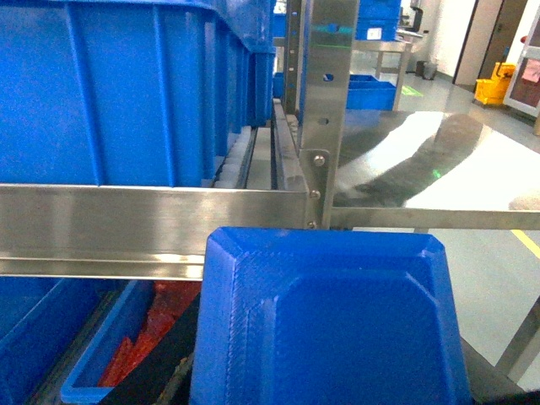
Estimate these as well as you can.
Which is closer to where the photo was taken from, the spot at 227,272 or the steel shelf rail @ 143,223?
The spot at 227,272 is closest.
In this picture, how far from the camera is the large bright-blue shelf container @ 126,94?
The camera is 10.9 in from the large bright-blue shelf container @ 126,94.
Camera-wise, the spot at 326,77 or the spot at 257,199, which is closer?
The spot at 257,199, I think.
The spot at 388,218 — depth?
It's 22.4 in away.
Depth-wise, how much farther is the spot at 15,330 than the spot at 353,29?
The spot at 15,330 is farther by 12.8 in.
